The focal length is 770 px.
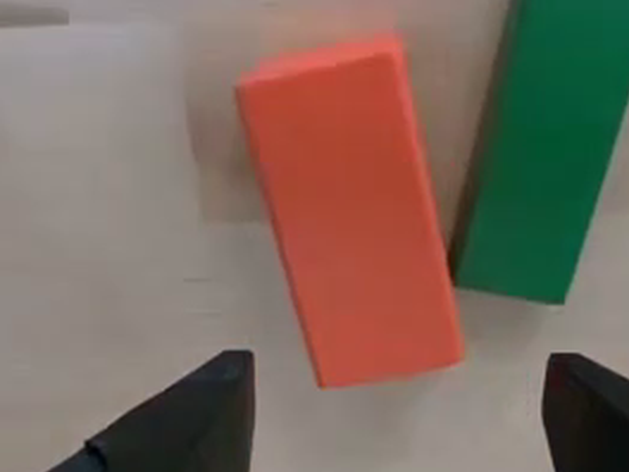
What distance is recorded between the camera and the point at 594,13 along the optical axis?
140 mm

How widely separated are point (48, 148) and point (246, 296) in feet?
0.177

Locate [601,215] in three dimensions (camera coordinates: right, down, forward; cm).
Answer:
(6.2, -0.4, 16.5)

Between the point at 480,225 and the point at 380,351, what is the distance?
3.6cm

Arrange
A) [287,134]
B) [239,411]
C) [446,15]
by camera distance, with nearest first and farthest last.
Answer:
[239,411] < [287,134] < [446,15]

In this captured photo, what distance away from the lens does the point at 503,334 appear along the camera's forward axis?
0.581 ft

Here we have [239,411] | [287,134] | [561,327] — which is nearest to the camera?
[239,411]

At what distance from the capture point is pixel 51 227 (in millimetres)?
177

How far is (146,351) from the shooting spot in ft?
0.613

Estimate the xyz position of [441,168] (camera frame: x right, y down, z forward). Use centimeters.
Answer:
(2.7, -1.4, 16.4)

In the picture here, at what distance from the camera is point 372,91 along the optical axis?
12.8 cm

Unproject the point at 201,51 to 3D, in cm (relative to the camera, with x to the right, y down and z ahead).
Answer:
(-2.3, -3.8, 15.9)

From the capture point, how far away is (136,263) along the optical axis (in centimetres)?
17.8

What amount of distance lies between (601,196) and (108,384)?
0.407 feet

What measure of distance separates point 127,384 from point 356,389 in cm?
5.6

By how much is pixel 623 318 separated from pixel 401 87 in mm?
84

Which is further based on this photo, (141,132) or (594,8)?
(141,132)

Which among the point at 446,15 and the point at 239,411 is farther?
the point at 446,15

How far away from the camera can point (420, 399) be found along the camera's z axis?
0.608 ft

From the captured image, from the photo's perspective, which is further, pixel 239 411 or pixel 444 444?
pixel 444 444

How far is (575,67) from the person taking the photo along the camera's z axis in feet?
0.474

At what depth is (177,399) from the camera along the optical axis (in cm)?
8.7

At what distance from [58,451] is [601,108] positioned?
0.155 meters
